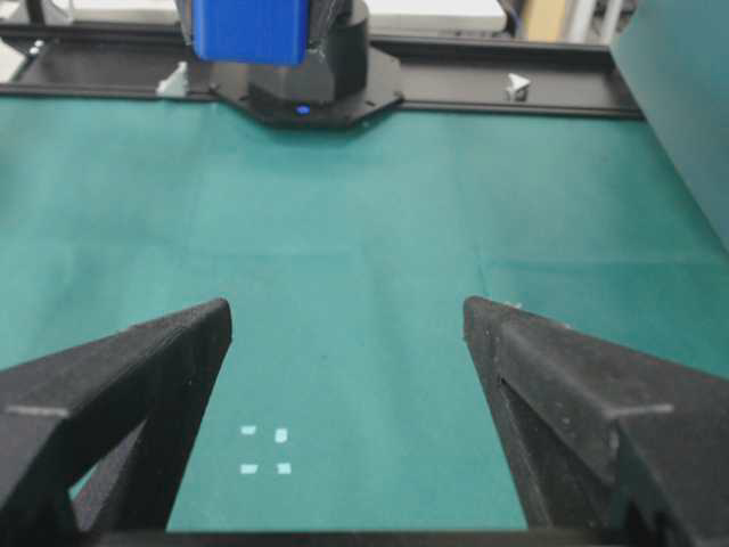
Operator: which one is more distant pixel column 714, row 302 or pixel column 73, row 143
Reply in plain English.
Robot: Of pixel column 714, row 302 and pixel column 73, row 143, the more remote from the camera is pixel column 73, row 143.
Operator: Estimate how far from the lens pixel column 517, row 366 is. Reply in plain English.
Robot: Relative to the camera, pixel column 517, row 366 sits at a depth of 122 mm.
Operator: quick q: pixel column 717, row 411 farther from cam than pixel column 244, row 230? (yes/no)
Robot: No
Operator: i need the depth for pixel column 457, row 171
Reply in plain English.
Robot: Relative to the camera, pixel column 457, row 171 sits at a depth of 674 mm.
